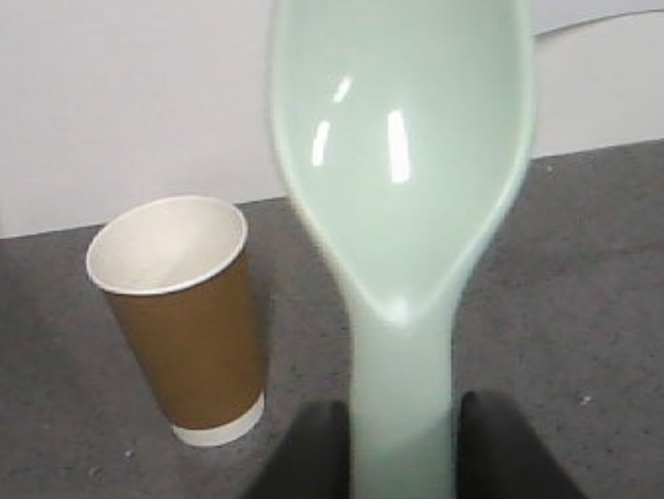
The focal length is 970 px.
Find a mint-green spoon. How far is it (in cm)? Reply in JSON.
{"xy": [402, 142], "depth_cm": 12.8}
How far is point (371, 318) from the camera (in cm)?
11.5
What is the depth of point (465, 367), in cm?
60.6
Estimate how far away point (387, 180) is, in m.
0.12
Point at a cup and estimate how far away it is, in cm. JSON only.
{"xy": [186, 322], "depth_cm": 51.0}
